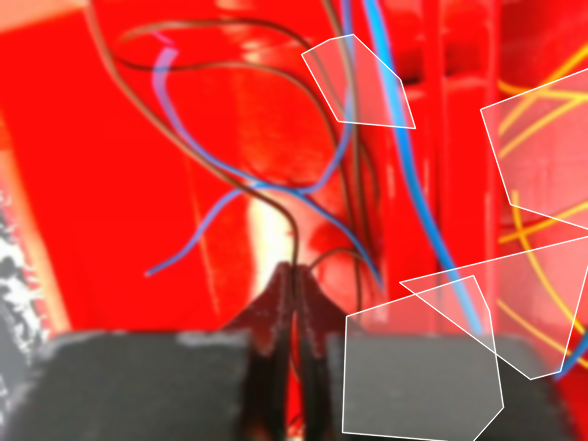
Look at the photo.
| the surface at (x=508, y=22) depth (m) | 0.117 |
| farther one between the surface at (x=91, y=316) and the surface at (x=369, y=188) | surface at (x=369, y=188) |
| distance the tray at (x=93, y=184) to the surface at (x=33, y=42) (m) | 0.044 |
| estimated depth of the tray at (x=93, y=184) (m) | 0.123 |
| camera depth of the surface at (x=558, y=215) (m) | 0.128 |
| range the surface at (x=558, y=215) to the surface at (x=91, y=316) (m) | 0.168 |
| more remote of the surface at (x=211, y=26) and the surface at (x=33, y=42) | surface at (x=211, y=26) |
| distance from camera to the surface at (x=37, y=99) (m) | 0.104 |
